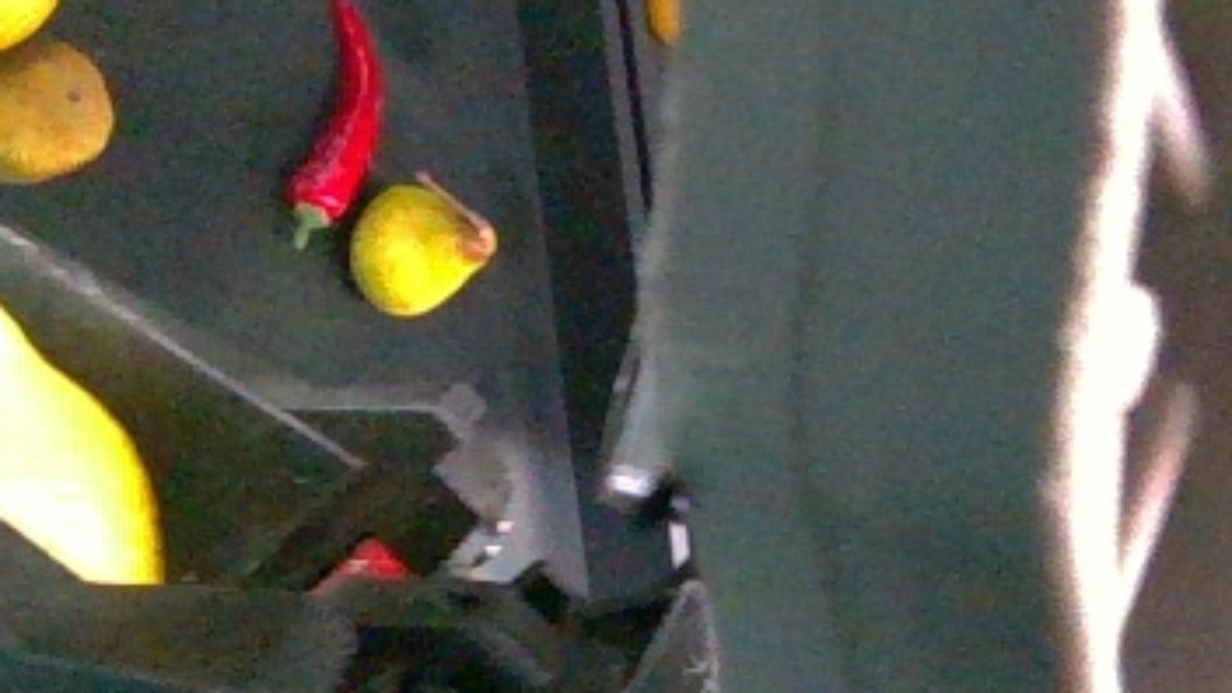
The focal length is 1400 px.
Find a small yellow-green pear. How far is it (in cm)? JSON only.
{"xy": [414, 239], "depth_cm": 74.8}
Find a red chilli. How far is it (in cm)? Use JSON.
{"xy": [348, 127], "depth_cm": 74.5}
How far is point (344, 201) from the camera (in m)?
0.73
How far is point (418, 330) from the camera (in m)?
0.81
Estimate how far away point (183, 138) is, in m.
0.66
